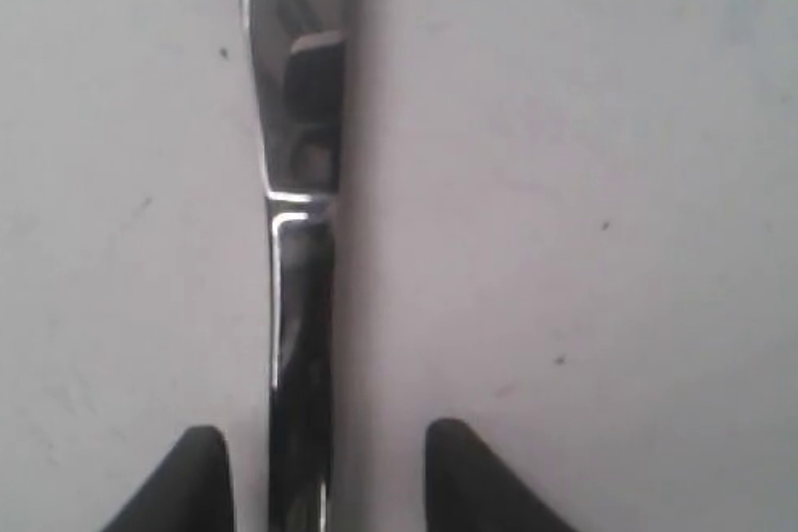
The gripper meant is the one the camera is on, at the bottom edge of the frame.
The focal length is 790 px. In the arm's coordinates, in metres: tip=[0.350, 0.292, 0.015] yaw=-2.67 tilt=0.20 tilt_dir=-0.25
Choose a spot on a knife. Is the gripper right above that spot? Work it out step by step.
Knife: at (300, 287)
Where the gripper would land: (311, 514)
Offset right in the image ≈ -0.003 m
Offset up in the image ≈ 0.036 m
Image right, in the arm's axes = (cos(yaw), sin(yaw)) = (cos(-2.67), sin(-2.67)) = (-0.891, -0.454)
Image up, in the arm's axes = (-sin(yaw), cos(yaw)) = (0.454, -0.891)
Move = offset right * image right + offset up * image up = -0.003 * (-0.891, -0.454) + 0.036 * (0.454, -0.891) = (0.019, -0.031) m
Goal = tip + move = (0.350, 0.292) + (0.019, -0.031) = (0.369, 0.261) m
Distance to move = sqrt(0.019^2 + (-0.031)^2) = 0.036 m
Lined up (within 0.02 m)? 0.036 >= 0.02, so no
